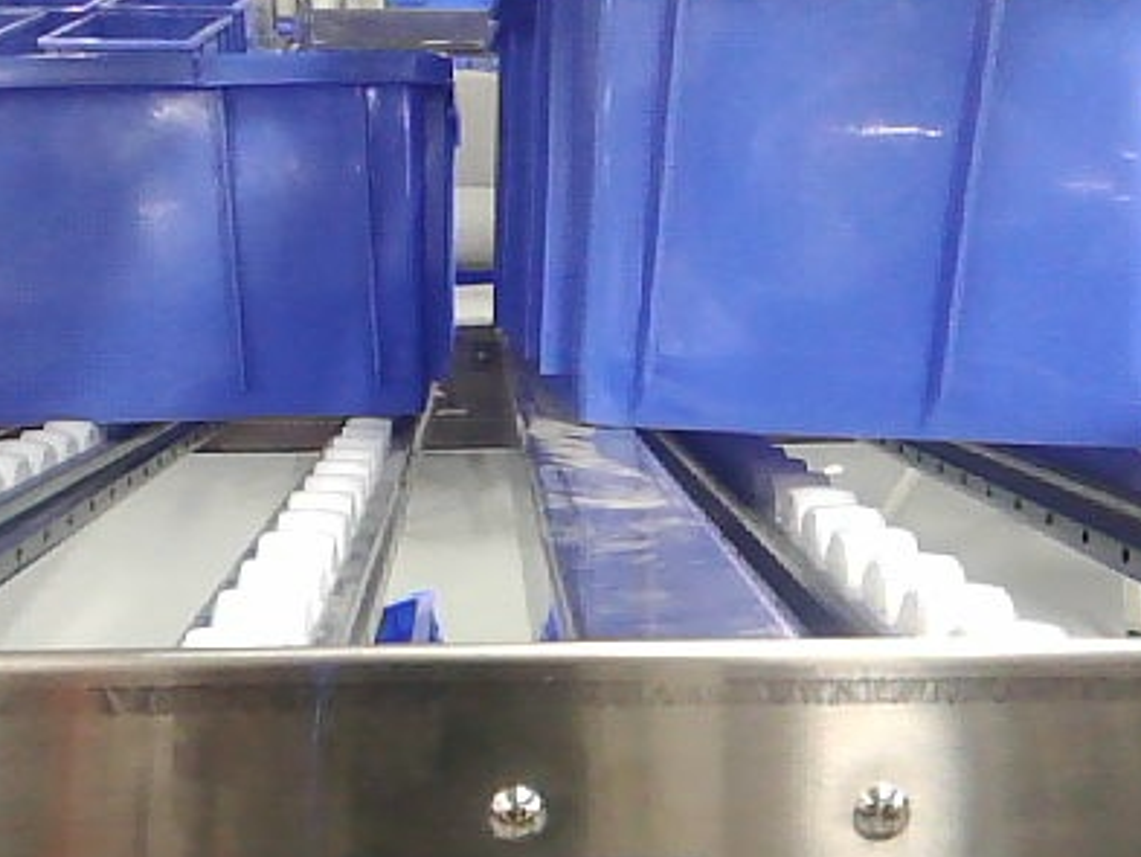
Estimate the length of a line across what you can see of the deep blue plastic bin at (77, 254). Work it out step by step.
Actual size ≈ 16.9 cm
Edge pixels: (73, 55), (82, 418)
Apparent size = √((82 − 73)² + (418 − 55)²) = 363 px
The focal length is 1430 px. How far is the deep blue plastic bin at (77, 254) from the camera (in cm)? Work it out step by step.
Depth = focal length × actual size / apparent size = 1430 × 16.9 / 363 = 66.6 cm
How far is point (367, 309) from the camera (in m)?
0.71
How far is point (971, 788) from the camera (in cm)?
22.8
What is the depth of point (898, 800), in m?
0.23
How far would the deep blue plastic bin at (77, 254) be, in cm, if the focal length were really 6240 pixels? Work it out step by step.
Depth = focal length × actual size / apparent size = 6240 × 16.9 / 363 = 290.5 cm
